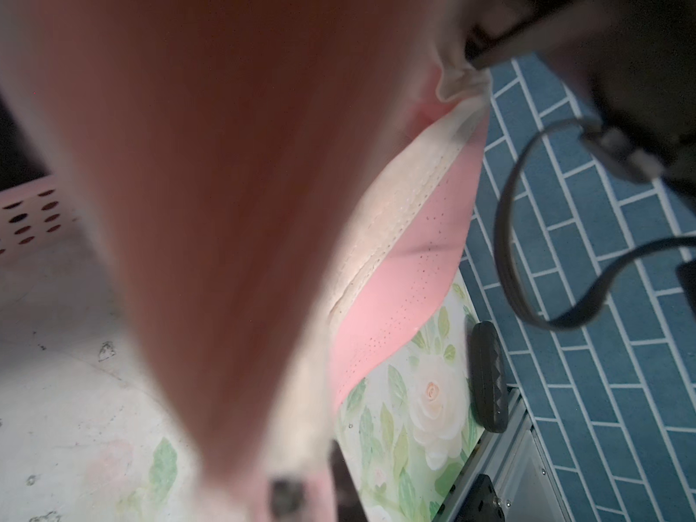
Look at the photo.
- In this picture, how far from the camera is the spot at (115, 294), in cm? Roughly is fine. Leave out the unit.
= 19
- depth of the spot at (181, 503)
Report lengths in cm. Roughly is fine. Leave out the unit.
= 18
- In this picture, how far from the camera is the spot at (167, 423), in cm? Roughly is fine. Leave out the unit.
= 19
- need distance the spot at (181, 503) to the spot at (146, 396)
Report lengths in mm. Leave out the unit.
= 74
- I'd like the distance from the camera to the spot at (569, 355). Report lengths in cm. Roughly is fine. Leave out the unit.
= 53
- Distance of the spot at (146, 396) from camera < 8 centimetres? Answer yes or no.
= no
